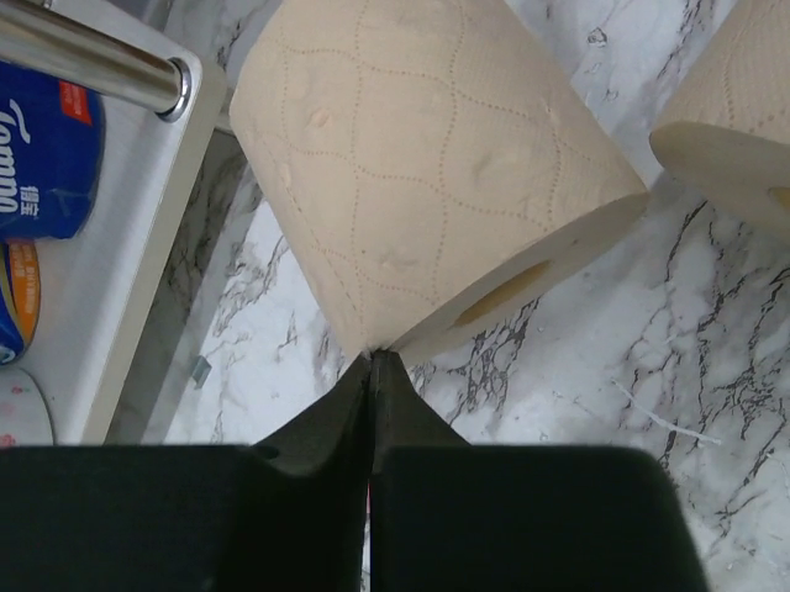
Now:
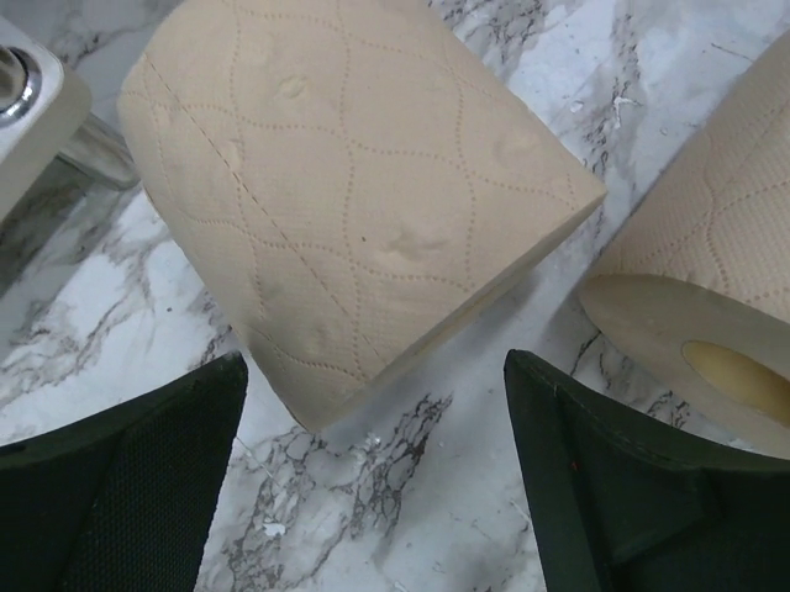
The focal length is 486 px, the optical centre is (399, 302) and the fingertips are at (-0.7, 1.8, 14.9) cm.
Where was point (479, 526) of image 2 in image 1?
[581, 402]
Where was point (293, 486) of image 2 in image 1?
[419, 370]
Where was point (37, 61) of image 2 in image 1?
[186, 62]
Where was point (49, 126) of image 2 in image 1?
[202, 111]
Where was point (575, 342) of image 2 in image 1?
[679, 213]
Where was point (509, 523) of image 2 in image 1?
[610, 400]
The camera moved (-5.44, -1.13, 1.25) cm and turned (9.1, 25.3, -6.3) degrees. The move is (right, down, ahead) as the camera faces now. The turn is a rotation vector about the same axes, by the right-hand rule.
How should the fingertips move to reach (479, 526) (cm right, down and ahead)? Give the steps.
Match in image 1: (581, 402)
Lens distortion: small
With the camera's turn undone = (581, 402) rotated by (-9.1, -25.3, 6.3) degrees = (345, 486)
Disparity in x = 345 − 479 = -134 px
Pixels from centre = 345 − 399 = -54 px
Depth = (focal length × move right − pixels from centre × move ahead) ÷ disparity = (486 × (-5.44) − (-54) × 1.25) ÷ (-134) = (-2643.84 − (-67.5)) ÷ (-134) = -2576.34 ÷ (-134) = 19.2 cm
Right of the camera = (x − centre x) × depth ÷ focal length = (479 − 399) × 19.2 ÷ 486 = 3.2 cm
Down from the camera = (y − centre y) × depth ÷ focal length = (526 − 302) × 19.2 ÷ 486 = 8.8 cm
Offset = (right, down, depth) − fingertips = (3.2, 8.8, 19.2) − (-0.7, 1.8, 14.9) = (3.9, 7.0, 4.3) cm
Between the fingers? no
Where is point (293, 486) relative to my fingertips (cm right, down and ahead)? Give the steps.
Match in image 1: (419, 370)
Lens distortion: small
With the camera's turn undone = (419, 370) rotated by (-9.1, -25.3, 6.3) degrees = (176, 451)
Disparity in x = 176 − 293 = -117 px
Pixels from centre = 176 − 399 = -223 px
Depth = (focal length × move right − pixels from centre × move ahead) ÷ disparity = (486 × (-5.44) − (-223) × 1.25) ÷ (-117) = (-2643.84 − (-278.75)) ÷ (-117) = -2365.09 ÷ (-117) = 20.2 cm
Right of the camera = (x − centre x) × depth ÷ focal length = (293 − 399) × 20.2 ÷ 486 = -4.4 cm
Down from the camera = (y − centre y) × depth ÷ focal length = (486 − 302) × 20.2 ÷ 486 = 7.6 cm
Offset = (right, down, depth) − fingertips = (-4.4, 7.6, 20.2) − (-0.7, 1.8, 14.9) = (-3.7, 5.8, 5.3) cm
Between the fingers? no
